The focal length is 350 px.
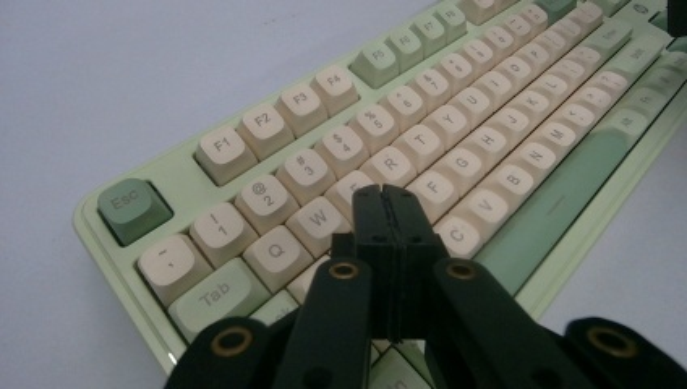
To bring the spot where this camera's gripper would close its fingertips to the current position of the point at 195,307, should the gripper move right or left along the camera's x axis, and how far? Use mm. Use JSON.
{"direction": "left", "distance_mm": 56}

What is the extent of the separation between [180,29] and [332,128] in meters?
0.155

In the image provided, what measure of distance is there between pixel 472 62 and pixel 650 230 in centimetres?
11.8

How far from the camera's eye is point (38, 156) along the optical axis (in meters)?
0.173

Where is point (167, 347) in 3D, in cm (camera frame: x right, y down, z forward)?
(-5.3, 4.7, 10.6)

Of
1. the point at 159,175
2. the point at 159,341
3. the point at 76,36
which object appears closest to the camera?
the point at 159,341

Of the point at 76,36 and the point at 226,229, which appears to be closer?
the point at 226,229

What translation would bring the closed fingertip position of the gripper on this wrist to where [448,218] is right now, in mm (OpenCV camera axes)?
(29, 2, 20)

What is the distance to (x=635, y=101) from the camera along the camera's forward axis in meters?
0.174

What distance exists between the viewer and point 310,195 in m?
0.133

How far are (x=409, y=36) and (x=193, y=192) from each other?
0.417 ft

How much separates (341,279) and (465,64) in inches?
5.79

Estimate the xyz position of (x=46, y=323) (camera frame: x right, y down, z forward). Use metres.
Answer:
(-0.112, 0.049, 0.132)

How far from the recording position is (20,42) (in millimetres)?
218

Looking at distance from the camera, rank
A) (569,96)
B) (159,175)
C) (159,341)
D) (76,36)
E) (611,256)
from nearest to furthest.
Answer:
(159,341) → (159,175) → (611,256) → (569,96) → (76,36)

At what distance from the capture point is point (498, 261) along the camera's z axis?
0.125m

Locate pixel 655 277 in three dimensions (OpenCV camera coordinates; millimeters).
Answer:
(138, 37, 153)

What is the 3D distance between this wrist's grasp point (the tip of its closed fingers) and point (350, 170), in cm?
3.5

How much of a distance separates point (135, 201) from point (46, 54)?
0.560 feet

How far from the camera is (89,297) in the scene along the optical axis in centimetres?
13.8

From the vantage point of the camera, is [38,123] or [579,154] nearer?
[579,154]

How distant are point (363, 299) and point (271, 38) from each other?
21.6cm

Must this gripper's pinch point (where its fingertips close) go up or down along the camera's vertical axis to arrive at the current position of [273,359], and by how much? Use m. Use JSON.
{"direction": "down", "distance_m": 0.021}

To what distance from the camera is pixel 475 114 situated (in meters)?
0.160

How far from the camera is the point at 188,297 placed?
0.109 metres

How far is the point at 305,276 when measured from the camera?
0.116 metres

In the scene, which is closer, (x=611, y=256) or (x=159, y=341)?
(x=159, y=341)
